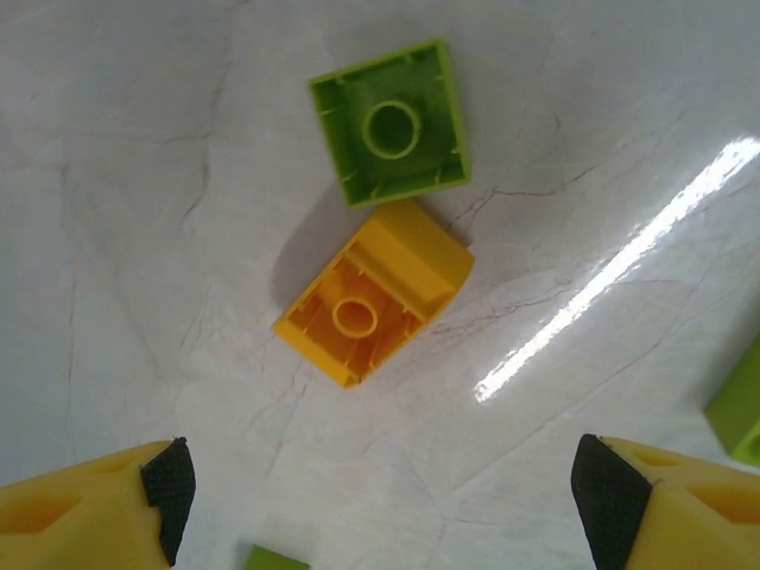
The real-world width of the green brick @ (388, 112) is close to 3.1cm.
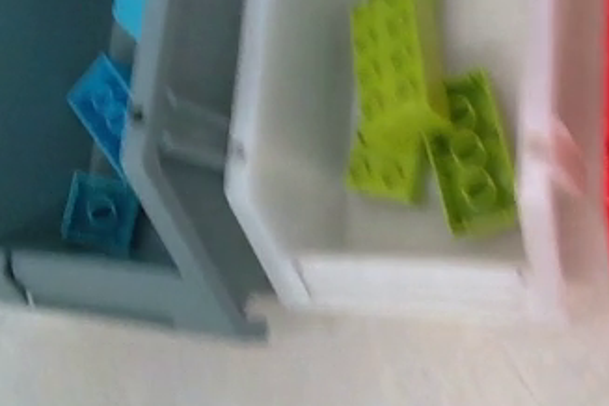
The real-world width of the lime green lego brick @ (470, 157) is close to 3.2cm.
